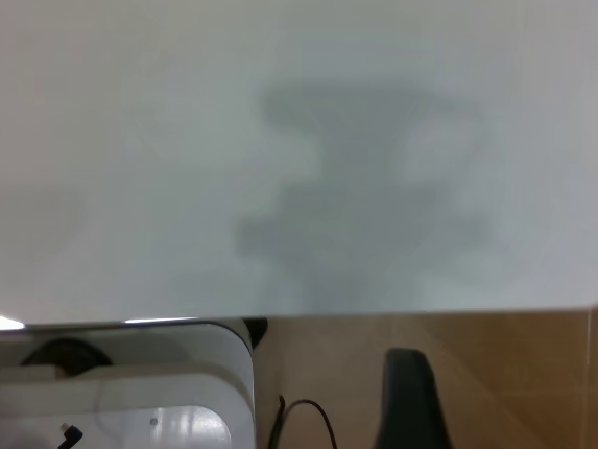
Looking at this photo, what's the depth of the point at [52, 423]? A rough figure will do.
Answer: ~48 cm
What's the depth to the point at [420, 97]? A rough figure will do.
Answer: ~40 cm
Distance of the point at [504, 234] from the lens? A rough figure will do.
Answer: ~42 cm
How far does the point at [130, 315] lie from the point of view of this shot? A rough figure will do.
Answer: ~41 cm
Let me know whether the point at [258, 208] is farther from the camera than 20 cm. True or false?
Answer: true
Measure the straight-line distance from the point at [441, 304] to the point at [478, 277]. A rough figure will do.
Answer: ~3 cm
